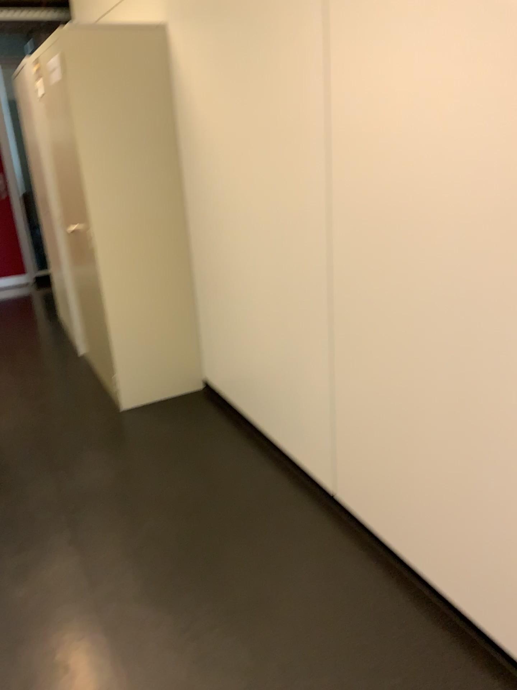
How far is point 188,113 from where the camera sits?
2.75 metres

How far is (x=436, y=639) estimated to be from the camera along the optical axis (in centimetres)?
166

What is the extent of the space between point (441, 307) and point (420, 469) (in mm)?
529

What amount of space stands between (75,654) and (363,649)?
0.84 m

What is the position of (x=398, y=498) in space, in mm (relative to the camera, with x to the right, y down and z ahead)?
(460, 525, 1869)

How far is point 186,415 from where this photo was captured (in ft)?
10.2

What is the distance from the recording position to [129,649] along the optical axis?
1690mm

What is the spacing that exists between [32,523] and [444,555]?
1.57 metres

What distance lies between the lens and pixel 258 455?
8.79 ft

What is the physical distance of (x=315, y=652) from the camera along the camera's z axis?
5.40ft

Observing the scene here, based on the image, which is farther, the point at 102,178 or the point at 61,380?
the point at 61,380

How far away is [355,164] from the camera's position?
1.70 metres

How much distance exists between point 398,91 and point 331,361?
94cm

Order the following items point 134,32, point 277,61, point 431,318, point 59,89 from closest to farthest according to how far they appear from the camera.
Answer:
point 431,318 < point 277,61 < point 134,32 < point 59,89

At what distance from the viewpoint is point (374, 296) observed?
1755 millimetres

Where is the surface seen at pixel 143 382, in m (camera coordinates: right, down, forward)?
(-0.64, 0.25, 3.22)

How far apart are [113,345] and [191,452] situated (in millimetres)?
775

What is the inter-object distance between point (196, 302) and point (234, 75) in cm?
127

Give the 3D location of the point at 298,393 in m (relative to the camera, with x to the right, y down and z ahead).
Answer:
(0.17, 0.23, 2.36)

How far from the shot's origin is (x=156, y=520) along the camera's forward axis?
2256 mm

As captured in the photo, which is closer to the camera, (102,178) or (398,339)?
(398,339)

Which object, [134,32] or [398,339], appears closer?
[398,339]

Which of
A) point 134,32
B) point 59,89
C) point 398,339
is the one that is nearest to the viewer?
point 398,339
